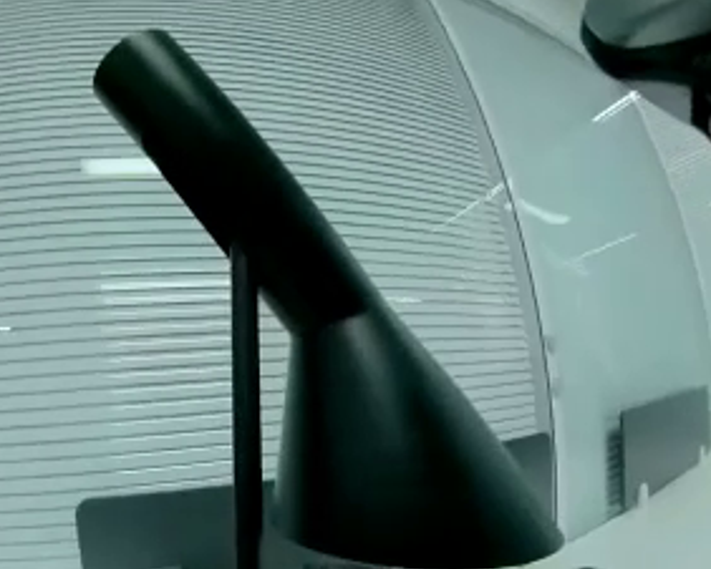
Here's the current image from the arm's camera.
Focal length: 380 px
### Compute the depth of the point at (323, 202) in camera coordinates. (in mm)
654

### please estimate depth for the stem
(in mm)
99

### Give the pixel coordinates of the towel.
not in view

